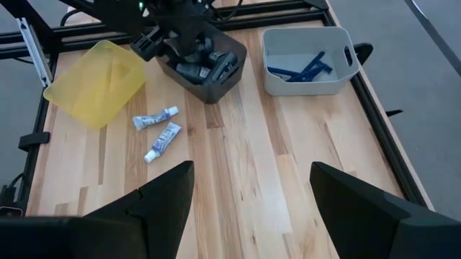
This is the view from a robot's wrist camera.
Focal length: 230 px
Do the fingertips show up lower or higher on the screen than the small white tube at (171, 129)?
Lower.
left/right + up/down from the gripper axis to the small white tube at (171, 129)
Left 14 cm / down 12 cm.
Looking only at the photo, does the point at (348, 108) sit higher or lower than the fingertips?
Higher.
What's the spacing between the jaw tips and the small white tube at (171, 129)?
About 41 cm.
